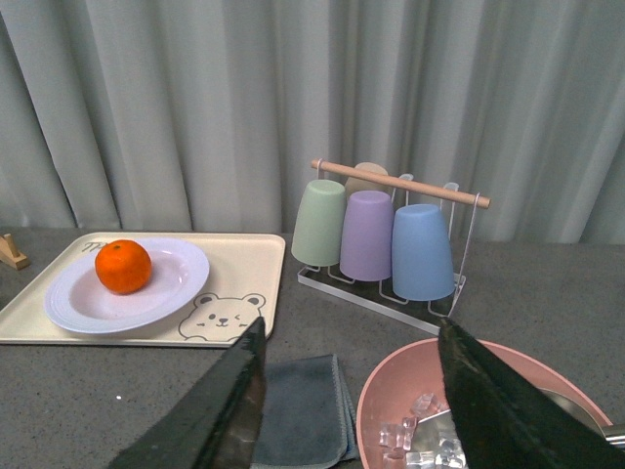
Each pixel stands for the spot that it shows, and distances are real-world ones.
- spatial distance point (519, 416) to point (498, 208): 71.8 centimeters.
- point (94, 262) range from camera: 61.2 centimeters.
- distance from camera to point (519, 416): 7.0 centimeters.
